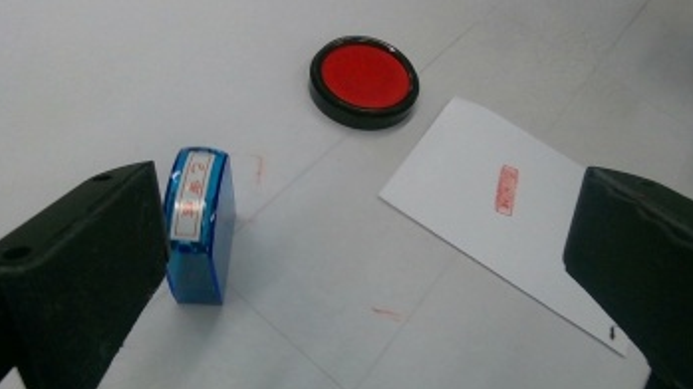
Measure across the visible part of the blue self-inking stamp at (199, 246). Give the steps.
Physical size ≈ 6.7 cm
Endpoints: (199, 147), (199, 302)
Apparent size = 302 − 147 = 155 px
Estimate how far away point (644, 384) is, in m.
0.208
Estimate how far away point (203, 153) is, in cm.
16.6
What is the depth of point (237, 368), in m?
0.183
